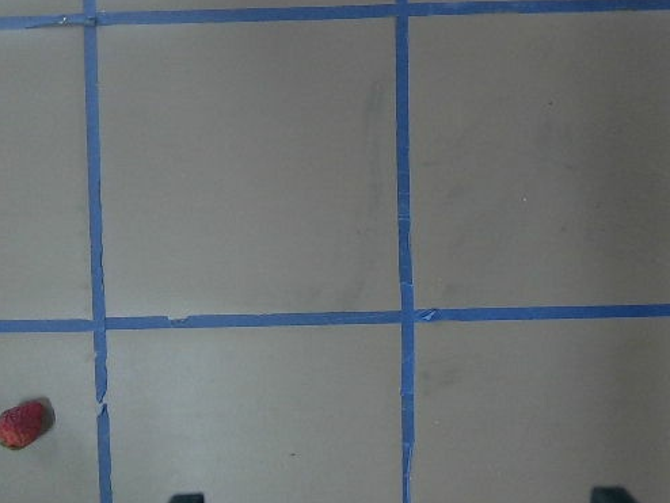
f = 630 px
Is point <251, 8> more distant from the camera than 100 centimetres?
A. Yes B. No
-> B
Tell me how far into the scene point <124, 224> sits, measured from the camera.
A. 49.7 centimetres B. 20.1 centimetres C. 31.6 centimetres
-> A
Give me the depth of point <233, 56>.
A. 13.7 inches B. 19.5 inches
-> B
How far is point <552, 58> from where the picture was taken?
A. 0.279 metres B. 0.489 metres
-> B
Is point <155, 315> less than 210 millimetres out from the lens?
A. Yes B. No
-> B
